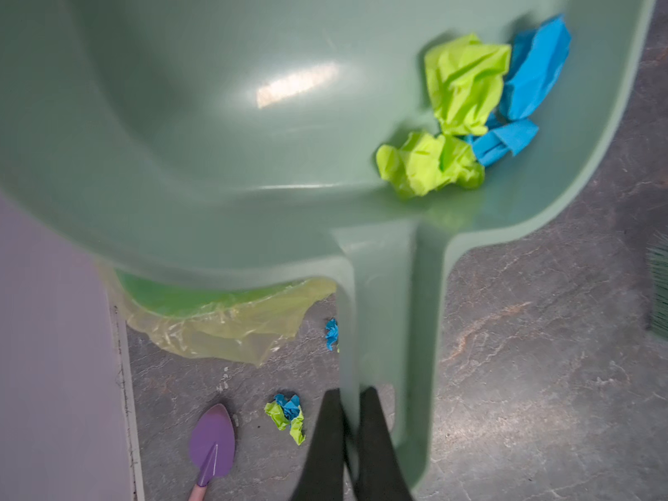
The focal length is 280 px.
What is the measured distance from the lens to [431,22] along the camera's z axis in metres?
0.08

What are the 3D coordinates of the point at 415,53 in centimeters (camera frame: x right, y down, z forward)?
(2.5, -5.6, 8.3)

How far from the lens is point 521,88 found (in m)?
0.09

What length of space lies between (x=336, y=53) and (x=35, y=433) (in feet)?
1.91

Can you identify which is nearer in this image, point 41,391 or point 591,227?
point 591,227

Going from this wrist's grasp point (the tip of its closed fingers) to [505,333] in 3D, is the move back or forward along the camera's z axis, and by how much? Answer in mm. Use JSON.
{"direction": "forward", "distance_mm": 265}

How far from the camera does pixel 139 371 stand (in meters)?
0.46

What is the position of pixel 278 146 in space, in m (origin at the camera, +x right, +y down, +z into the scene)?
(-0.015, -0.028, 0.080)

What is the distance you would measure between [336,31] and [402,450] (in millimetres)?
120

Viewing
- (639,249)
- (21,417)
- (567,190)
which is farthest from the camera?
(21,417)

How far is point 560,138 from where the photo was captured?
8.6 cm

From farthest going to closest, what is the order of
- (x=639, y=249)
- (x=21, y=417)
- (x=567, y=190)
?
(x=21, y=417) → (x=639, y=249) → (x=567, y=190)

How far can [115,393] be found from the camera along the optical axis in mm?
488

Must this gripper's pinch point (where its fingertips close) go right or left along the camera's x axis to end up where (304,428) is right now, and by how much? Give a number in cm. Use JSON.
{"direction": "left", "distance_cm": 4.4}

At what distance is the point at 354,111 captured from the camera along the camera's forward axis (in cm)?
8.4

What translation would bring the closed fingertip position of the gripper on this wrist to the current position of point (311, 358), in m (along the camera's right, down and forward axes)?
(-0.034, 0.095, 0.313)

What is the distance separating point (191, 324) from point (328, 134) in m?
0.13

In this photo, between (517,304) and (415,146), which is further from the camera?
(517,304)

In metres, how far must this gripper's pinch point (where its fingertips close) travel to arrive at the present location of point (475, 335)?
0.33

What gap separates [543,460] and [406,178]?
433mm

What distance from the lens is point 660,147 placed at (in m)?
0.34

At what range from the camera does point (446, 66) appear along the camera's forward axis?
0.08m

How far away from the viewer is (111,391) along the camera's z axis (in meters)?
0.48

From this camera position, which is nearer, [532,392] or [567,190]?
[567,190]

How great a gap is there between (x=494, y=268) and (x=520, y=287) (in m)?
0.04

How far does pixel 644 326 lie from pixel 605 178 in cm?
17.9

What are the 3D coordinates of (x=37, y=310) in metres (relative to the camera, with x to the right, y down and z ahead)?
(-0.428, 0.081, 0.423)
